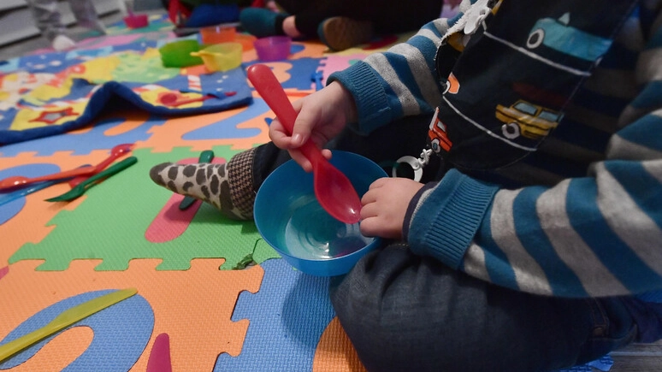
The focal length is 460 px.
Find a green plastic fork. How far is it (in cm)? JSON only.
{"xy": [94, 180], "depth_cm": 56.8}
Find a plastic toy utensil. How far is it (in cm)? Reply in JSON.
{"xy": [322, 170], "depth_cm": 39.2}
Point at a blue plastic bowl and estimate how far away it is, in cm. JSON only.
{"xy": [310, 221], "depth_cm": 44.3}
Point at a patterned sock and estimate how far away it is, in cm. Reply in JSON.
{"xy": [213, 183], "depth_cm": 46.2}
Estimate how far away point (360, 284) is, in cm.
33.4
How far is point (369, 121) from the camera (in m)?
0.412
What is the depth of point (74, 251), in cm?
47.1
